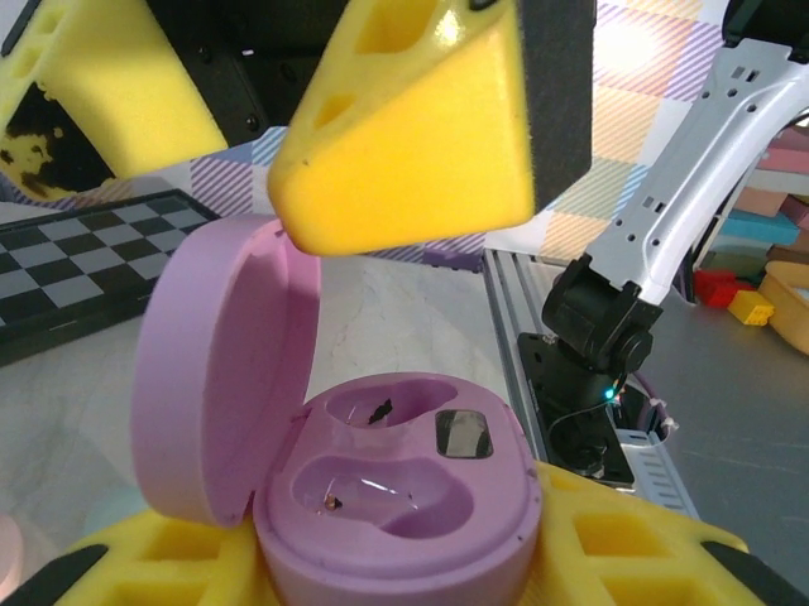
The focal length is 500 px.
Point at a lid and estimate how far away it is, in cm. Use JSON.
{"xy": [192, 413], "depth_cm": 5.7}
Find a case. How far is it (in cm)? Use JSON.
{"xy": [388, 491], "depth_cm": 7.0}
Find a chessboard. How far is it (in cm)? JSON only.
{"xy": [80, 270], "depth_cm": 49.0}
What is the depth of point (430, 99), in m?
0.061
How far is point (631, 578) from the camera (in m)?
0.057
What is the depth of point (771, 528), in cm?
41.4
